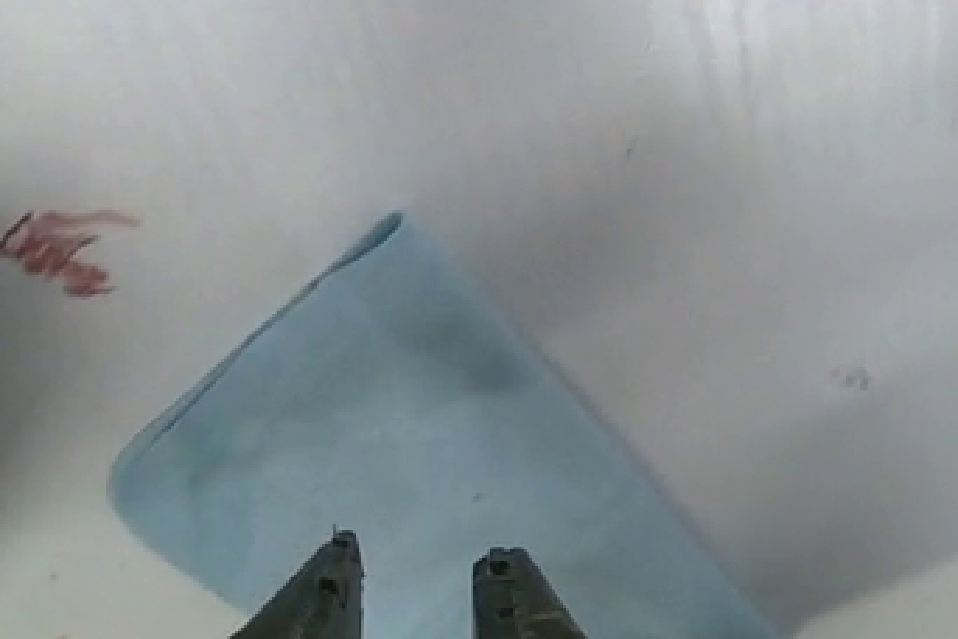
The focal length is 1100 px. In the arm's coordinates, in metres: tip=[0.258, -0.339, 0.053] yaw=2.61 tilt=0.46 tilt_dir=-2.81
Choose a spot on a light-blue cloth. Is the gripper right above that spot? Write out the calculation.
Light-blue cloth: at (387, 410)
Going straight down, the gripper lands at: (364, 438)
Gap right in the picture ~ 0.004 m
Gap up in the picture ~ 0.005 m
Picture right, in the arm's axes = (cos(yaw), sin(yaw)) = (cos(2.61), sin(2.61)) = (-0.862, 0.507)
Picture up, in the arm's axes = (-sin(yaw), cos(yaw)) = (-0.507, -0.862)
Move = gap right * picture right + gap up * picture up = 0.004 * (-0.862, 0.507) + 0.005 * (-0.507, -0.862) = (-0.006, -0.002) m
New position = tip + move = (0.258, -0.339) + (-0.006, -0.002) = (0.252, -0.341) m
Length of the move = sqrt((-0.006)**2 + (-0.002)**2) = 0.006 m
Lined up (within 0.02 m)? 0.006 < 0.02, so yes
